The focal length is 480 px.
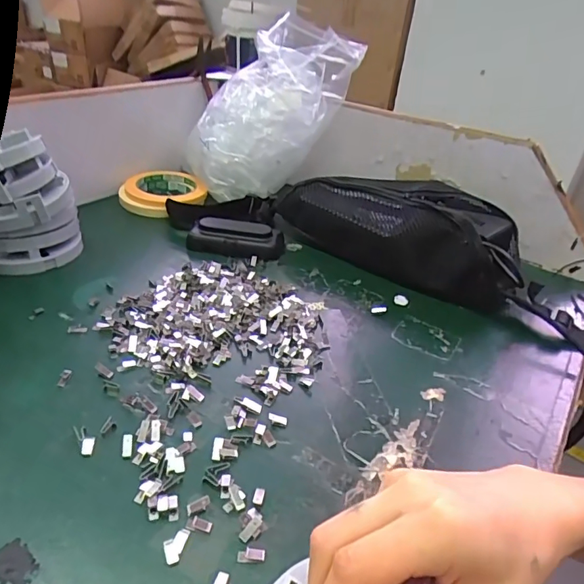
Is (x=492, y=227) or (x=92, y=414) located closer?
(x=92, y=414)

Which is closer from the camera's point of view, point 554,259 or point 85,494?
point 85,494

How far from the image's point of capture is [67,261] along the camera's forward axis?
0.495 meters

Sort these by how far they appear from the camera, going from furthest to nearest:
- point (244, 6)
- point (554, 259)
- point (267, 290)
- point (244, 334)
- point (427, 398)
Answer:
point (244, 6) → point (554, 259) → point (267, 290) → point (244, 334) → point (427, 398)

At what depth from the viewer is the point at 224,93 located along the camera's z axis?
592mm

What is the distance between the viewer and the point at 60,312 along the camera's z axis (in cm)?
42.3

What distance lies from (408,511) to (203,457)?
15.3 cm

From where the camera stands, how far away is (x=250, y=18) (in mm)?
1515

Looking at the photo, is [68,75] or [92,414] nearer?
[92,414]

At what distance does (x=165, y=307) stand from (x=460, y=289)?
289 mm

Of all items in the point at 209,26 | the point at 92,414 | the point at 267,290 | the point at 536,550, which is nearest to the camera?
the point at 536,550

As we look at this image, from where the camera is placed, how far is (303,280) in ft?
1.652

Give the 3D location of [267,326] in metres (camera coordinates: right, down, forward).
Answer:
(-0.022, 0.031, 0.427)

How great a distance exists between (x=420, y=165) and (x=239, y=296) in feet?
0.994

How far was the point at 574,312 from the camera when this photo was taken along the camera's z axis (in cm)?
50.2

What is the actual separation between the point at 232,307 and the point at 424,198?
0.763 feet

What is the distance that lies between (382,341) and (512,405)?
0.376 ft

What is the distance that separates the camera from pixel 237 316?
0.430m

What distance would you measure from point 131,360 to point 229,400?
88mm

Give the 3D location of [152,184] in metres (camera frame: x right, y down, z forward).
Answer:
(-0.194, -0.150, 0.663)

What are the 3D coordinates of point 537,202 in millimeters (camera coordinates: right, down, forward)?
(281, -102, 546)

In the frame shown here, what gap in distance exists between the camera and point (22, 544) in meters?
0.255

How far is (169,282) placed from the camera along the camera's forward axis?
1.530ft
